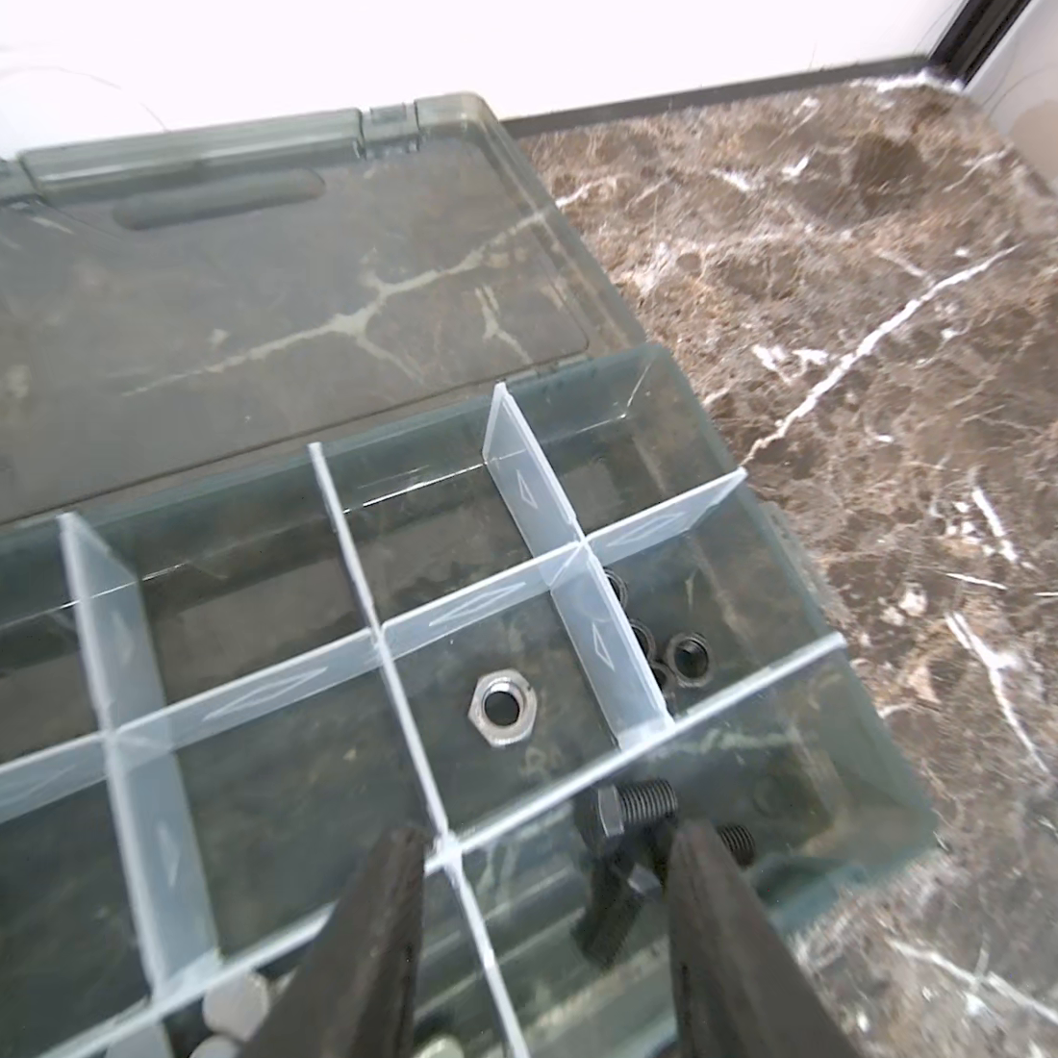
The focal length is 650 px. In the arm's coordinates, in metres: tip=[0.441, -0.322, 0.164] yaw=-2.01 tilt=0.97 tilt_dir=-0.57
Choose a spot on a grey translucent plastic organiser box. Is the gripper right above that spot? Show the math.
Grey translucent plastic organiser box: at (16, 918)
Where the gripper would land: (467, 861)
Error right in the image ≈ -0.135 m
Error up in the image ≈ -0.014 m
Image right, in the arm's axes = (cos(yaw), sin(yaw)) = (cos(-2.01), sin(-2.01)) = (-0.425, -0.905)
Image up, in the arm's axes = (-sin(yaw), cos(yaw)) = (0.905, -0.425)
Move = error right × image right + error up × image up = -0.135 × (-0.425, -0.905) + (-0.014) × (0.905, -0.425) = (0.045, 0.128) m
Goal = tip + move = (0.441, -0.322) + (0.045, 0.128) = (0.486, -0.194) m
Distance to move = √(0.045² + 0.128²) = 0.136 m
Lined up (within 0.02 m)? 0.136 ≥ 0.02, so no
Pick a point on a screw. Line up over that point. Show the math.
Screw: at (619, 810)
Where the gripper would land: (467, 861)
Error right in the image ≈ 0.050 m
Error up in the image ≈ 0.014 m
Image right, in the arm's axes = (cos(yaw), sin(yaw)) = (cos(-2.01), sin(-2.01)) = (-0.425, -0.905)
Image up, in the arm's axes = (-sin(yaw), cos(yaw)) = (0.905, -0.425)
Move = error right × image right + error up × image up = 0.050 × (-0.425, -0.905) + 0.014 × (0.905, -0.425) = (-0.009, -0.051) m
Goal = tip + move = (0.441, -0.322) + (-0.009, -0.051) = (0.432, -0.373) m
Distance to move = √((-0.009)² + (-0.051)²) = 0.052 m
Lined up already (within 0.02 m)? 0.052 ≥ 0.02, so no
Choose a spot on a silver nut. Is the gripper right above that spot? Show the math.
Silver nut: at (504, 681)
Where the gripper would land: (467, 861)
Error right in the image ≈ 0.010 m
Error up in the image ≈ 0.056 m
Image right, in the arm's axes = (cos(yaw), sin(yaw)) = (cos(-2.01), sin(-2.01)) = (-0.425, -0.905)
Image up, in the arm's axes = (-sin(yaw), cos(yaw)) = (0.905, -0.425)
Move = error right × image right + error up × image up = 0.010 × (-0.425, -0.905) + 0.056 × (0.905, -0.425) = (0.046, -0.033) m
Goal = tip + move = (0.441, -0.322) + (0.046, -0.033) = (0.487, -0.355) m
Distance to move = √(0.046² + (-0.033)²) = 0.057 m
Lined up (within 0.02 m)? 0.057 ≥ 0.02, so no
